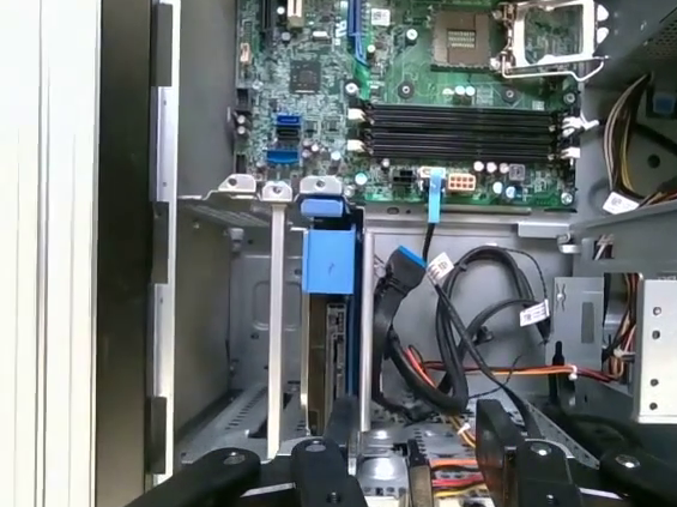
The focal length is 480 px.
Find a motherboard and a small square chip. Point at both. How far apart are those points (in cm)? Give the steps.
Motherboard: at (374, 89), depth ≈ 33.7 cm
Small square chip: at (304, 71), depth ≈ 33.4 cm
Offset in the image plane ≈ 5.1 cm
Depth offset = 33.7 - 33.4 = 0.3 cm
Total distance = sqrt(offset in the image plane^2 + depth offset^2) = sqrt(5.1^2 + 0.3^2) = 5.1 cm
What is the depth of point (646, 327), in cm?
19.9
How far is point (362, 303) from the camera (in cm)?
20.9
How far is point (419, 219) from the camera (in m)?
0.351
